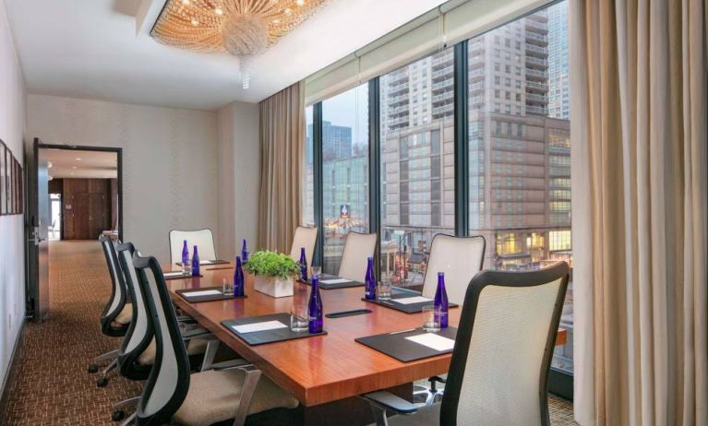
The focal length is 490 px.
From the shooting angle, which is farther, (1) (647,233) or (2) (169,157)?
(2) (169,157)

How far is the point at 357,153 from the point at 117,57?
2.41 meters

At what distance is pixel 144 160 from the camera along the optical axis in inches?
259

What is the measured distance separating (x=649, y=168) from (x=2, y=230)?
12.2ft

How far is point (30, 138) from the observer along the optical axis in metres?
5.90

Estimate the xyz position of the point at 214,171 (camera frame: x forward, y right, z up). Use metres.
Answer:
(7.04, -1.99, 0.60)

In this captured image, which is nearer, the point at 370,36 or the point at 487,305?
the point at 487,305

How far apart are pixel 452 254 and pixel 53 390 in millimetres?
2709

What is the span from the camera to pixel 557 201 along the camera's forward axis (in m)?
3.12

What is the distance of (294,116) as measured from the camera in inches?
221

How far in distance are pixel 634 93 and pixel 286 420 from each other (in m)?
2.25

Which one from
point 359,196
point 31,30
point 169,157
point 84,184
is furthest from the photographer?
point 84,184

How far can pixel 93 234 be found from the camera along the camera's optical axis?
19594 mm

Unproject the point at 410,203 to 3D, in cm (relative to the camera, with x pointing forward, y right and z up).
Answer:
(433, 50, 9)

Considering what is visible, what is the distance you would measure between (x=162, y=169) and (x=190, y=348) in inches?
185

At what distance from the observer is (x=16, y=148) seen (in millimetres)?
4340

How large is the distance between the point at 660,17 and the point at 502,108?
4.28ft

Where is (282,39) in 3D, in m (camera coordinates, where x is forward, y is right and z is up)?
(4.09, -0.59, 1.45)

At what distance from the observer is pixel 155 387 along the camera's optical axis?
1.81 m

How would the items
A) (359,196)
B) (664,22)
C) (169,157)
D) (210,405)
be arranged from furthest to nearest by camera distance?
(169,157)
(359,196)
(664,22)
(210,405)

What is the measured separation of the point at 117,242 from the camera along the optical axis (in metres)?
3.02

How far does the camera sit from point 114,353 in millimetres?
3580

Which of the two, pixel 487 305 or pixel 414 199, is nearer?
pixel 487 305
